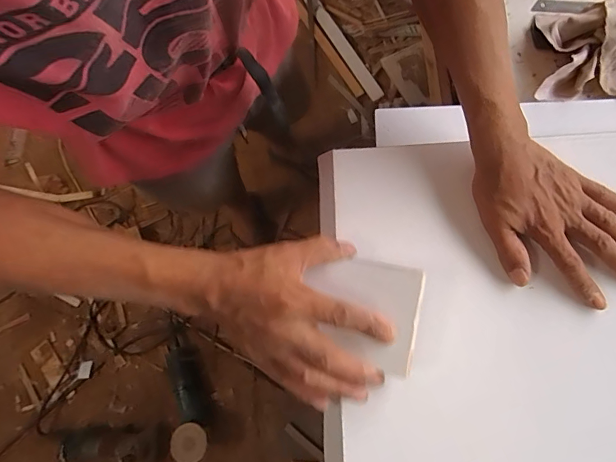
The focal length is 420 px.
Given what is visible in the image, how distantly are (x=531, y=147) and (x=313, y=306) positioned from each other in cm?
22.7

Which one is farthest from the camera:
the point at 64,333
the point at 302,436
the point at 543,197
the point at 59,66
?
the point at 64,333

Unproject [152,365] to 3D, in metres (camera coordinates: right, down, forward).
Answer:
(-0.404, 0.353, 1.199)

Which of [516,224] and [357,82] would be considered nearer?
[516,224]

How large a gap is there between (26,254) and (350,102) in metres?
1.107

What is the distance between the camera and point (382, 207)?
1.281 feet

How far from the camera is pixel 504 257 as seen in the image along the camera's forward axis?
0.345 m

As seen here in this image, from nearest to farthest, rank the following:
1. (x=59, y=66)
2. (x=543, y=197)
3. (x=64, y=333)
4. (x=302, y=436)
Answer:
(x=59, y=66), (x=543, y=197), (x=302, y=436), (x=64, y=333)

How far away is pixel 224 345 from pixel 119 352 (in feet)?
0.948

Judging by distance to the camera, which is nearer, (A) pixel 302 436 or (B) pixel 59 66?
(B) pixel 59 66

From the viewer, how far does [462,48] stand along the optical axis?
12.01 inches

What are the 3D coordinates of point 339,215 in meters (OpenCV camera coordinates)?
(0.031, -0.016, 0.389)

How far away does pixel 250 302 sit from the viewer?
1.085 feet

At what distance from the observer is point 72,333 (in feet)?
4.188

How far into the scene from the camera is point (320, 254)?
34.8 centimetres

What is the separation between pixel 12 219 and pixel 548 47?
52.6 centimetres

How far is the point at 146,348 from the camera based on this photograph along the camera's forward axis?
1.214 m

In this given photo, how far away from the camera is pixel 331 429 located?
1.157 feet

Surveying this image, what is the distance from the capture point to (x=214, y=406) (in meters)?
1.151

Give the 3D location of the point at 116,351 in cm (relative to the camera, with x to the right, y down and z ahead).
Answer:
(-50.8, 32.0, 122.8)

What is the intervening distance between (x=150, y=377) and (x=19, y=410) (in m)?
0.340

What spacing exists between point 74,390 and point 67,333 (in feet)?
0.509

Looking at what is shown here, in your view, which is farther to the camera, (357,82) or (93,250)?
(357,82)
